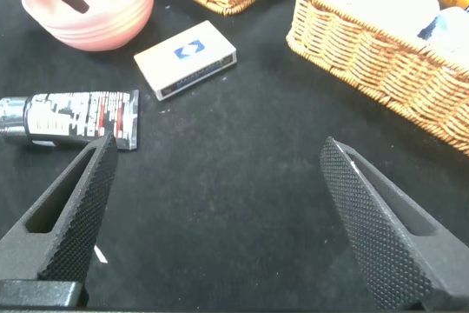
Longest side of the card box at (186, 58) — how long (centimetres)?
9.8 cm
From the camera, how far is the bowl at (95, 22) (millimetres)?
277 mm
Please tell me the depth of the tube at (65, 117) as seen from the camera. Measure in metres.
0.267 m
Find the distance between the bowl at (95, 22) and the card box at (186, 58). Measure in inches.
3.8 in
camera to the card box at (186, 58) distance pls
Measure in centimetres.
29.9 cm
